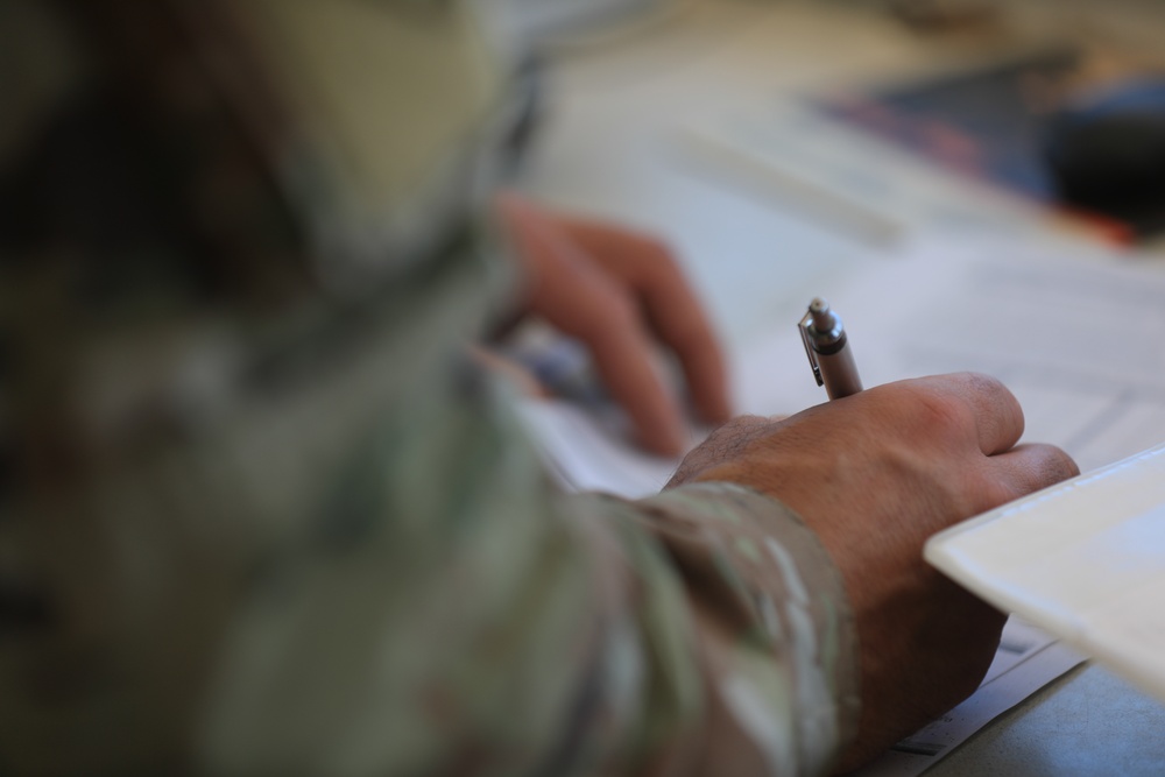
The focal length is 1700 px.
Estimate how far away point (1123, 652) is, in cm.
53.3
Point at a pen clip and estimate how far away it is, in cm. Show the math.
Position in the image: (810, 347)
Edge pixels: (805, 313), (819, 385)
Apparent span = √((819 − 805)² + (385 − 313)²) = 73 px
True span ≈ 2.7 cm
Distance = focal length × true span / apparent span = 1700 × 2.7 / 73 = 62.9 cm
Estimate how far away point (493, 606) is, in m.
0.48
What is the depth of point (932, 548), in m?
0.57
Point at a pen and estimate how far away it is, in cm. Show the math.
Position in the image: (830, 351)
Edge pixels: (812, 302), (845, 395)
Apparent span = √((845 − 812)² + (395 − 302)²) = 99 px
True span ≈ 3.6 cm
Distance = focal length × true span / apparent span = 1700 × 3.6 / 99 = 61.8 cm
